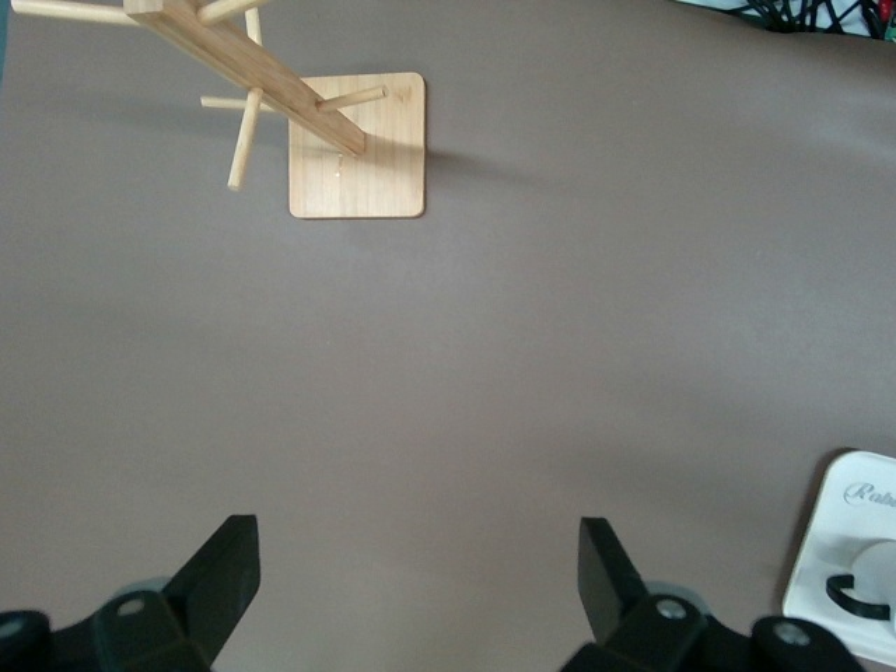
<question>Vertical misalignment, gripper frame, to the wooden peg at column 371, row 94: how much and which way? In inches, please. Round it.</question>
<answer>up by 10 inches</answer>
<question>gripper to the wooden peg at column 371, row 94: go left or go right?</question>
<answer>left</answer>
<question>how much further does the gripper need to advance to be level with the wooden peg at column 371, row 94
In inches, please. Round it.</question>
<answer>13 inches</answer>
